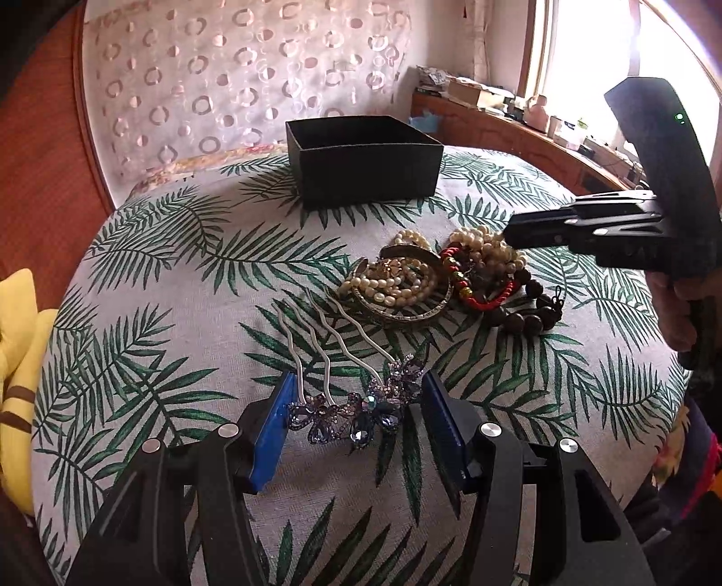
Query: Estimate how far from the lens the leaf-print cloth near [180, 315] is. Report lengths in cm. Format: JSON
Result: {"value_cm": 14.9}
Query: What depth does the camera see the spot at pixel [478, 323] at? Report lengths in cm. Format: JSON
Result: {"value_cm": 15.5}
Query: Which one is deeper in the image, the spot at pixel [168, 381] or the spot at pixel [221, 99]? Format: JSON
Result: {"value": "spot at pixel [221, 99]"}
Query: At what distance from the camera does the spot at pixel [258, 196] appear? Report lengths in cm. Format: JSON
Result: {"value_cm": 24.5}
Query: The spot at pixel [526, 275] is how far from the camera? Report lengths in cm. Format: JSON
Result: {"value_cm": 16.4}
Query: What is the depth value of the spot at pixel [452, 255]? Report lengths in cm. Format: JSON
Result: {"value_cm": 16.5}
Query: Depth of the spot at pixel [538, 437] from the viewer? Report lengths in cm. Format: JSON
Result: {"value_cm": 10.9}
